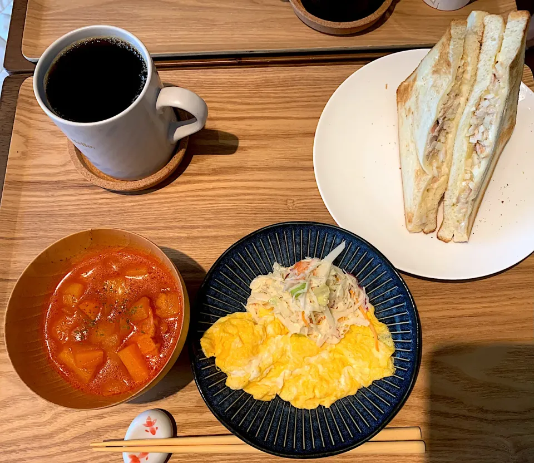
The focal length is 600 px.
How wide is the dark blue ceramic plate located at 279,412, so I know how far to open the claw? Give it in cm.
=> 15.2
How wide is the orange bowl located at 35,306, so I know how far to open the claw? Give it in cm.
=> 11.3
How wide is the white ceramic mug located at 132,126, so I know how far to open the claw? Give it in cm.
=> 7.4
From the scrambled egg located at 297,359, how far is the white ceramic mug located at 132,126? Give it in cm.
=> 18.8
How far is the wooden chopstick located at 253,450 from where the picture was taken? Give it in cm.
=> 39.6
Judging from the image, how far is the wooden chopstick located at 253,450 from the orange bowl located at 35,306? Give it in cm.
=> 16.9
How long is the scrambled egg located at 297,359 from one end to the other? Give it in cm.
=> 12.6
